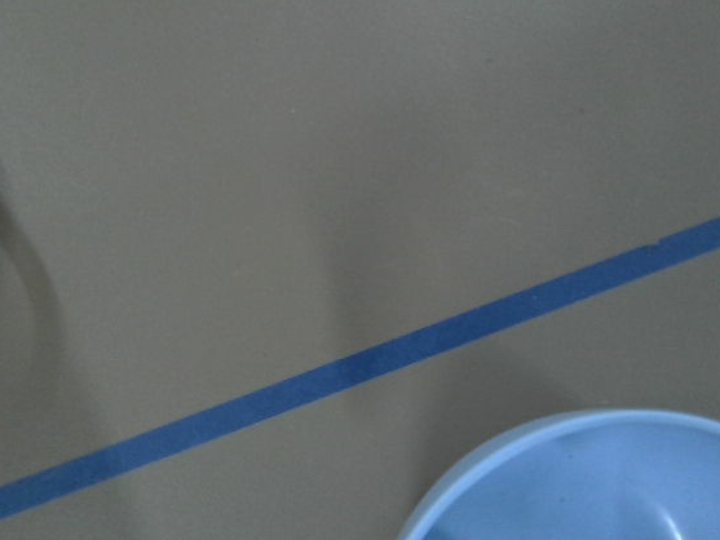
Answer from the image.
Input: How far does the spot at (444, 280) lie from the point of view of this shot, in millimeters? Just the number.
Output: 203
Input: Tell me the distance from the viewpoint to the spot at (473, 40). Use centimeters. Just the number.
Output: 20.3
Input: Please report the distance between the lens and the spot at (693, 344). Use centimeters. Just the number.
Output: 20.7
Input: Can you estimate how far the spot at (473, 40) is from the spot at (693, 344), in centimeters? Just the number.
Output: 12.8
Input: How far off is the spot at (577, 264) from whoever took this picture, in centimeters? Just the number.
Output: 20.5
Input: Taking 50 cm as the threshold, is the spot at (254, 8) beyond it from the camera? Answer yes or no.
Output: No.
